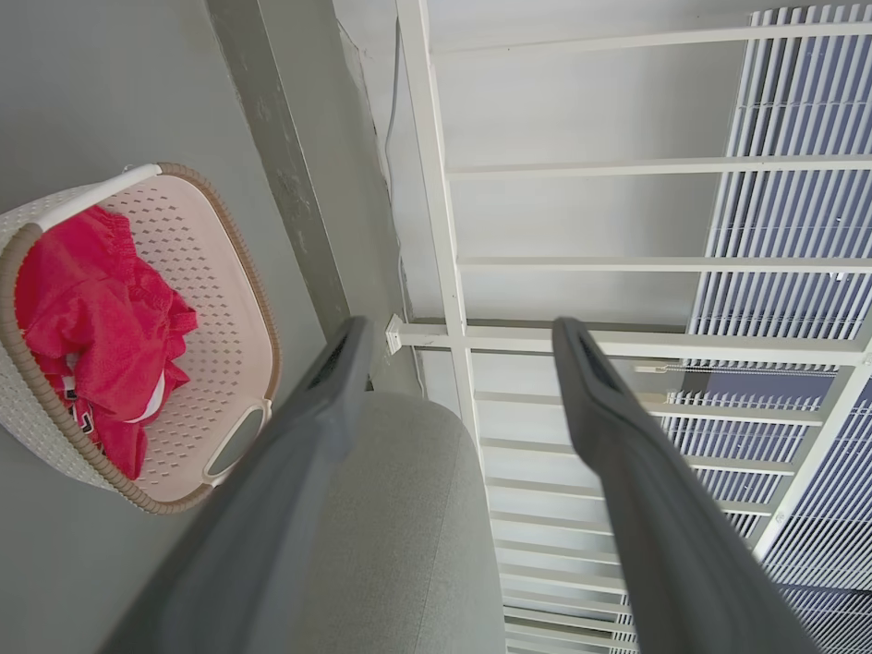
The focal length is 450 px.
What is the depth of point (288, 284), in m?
0.768
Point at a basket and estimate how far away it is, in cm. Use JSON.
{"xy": [185, 232], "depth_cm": 43.2}
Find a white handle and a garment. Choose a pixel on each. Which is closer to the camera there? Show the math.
White handle: at (107, 188), depth ≈ 29.7 cm
Garment: at (107, 320), depth ≈ 35.6 cm
Comparison: 29.7 < 35.6
Closer to the camera: white handle
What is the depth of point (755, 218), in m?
0.772
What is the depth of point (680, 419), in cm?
107.9
